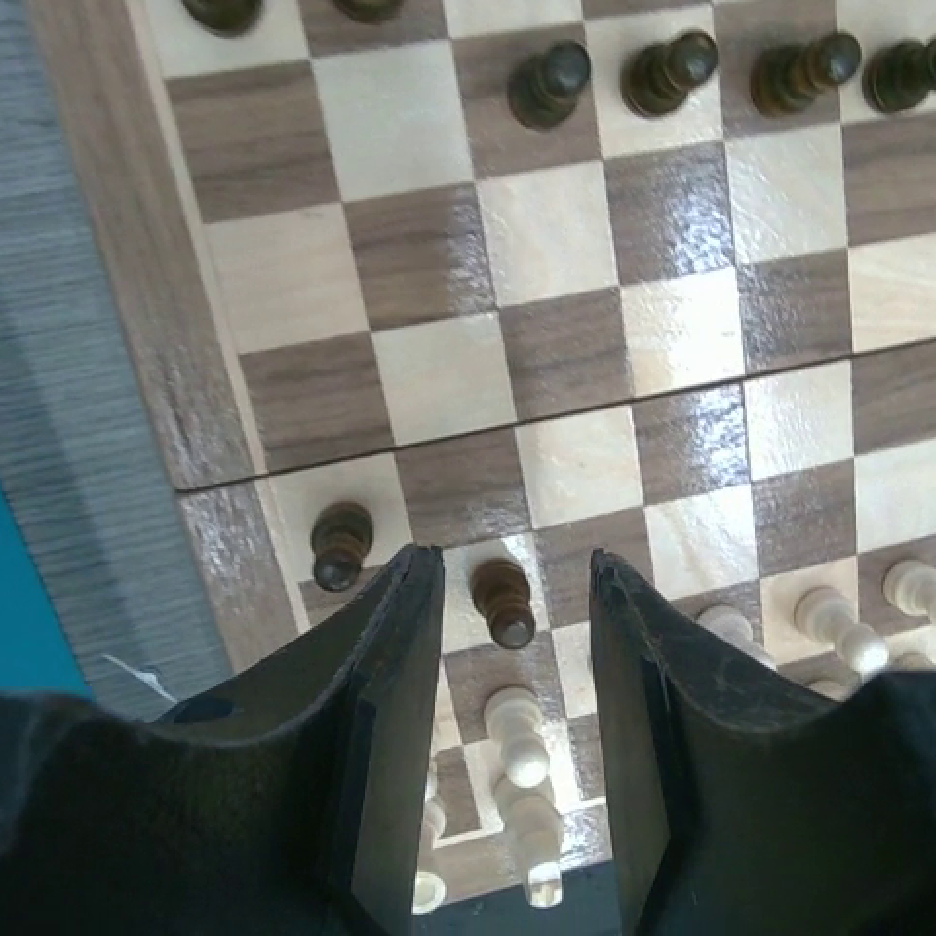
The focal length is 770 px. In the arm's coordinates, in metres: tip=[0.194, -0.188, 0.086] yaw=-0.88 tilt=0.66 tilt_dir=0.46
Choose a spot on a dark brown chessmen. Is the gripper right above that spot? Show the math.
Dark brown chessmen: pixel (500, 585)
Where the gripper would land: (481, 499)
Offset right in the image ≈ 0.004 m
Offset up in the image ≈ -0.022 m
Image right, in the arm's axes = (cos(yaw), sin(yaw)) = (cos(-0.88), sin(-0.88)) = (0.637, -0.771)
Image up, in the arm's axes = (-sin(yaw), cos(yaw)) = (0.771, 0.637)
Move = offset right × image right + offset up × image up = 0.004 × (0.637, -0.771) + (-0.022) × (0.771, 0.637) = (-0.014, -0.017) m
Goal = tip + move = (0.194, -0.188) + (-0.014, -0.017) = (0.180, -0.205) m
Length of the move = √((-0.014)² + (-0.017)²) = 0.022 m
Lined up (within 0.02 m)? 0.022 ≥ 0.02, so no
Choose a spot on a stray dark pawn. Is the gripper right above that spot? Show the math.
Stray dark pawn: pixel (911, 69)
Where the gripper would land: (481, 499)
Offset right in the image ≈ 0.097 m
Offset up in the image ≈ 0.102 m
Image right, in the arm's axes = (cos(yaw), sin(yaw)) = (cos(-0.88), sin(-0.88)) = (0.637, -0.771)
Image up, in the arm's axes = (-sin(yaw), cos(yaw)) = (0.771, 0.637)
Move = offset right × image right + offset up × image up = 0.097 × (0.637, -0.771) + 0.102 × (0.771, 0.637) = (0.140, -0.010) m
Goal = tip + move = (0.194, -0.188) + (0.140, -0.010) = (0.334, -0.198) m
Length of the move = √(0.140² + (-0.010)²) = 0.140 m
Lined up (within 0.02 m)? 0.140 ≥ 0.02, so no
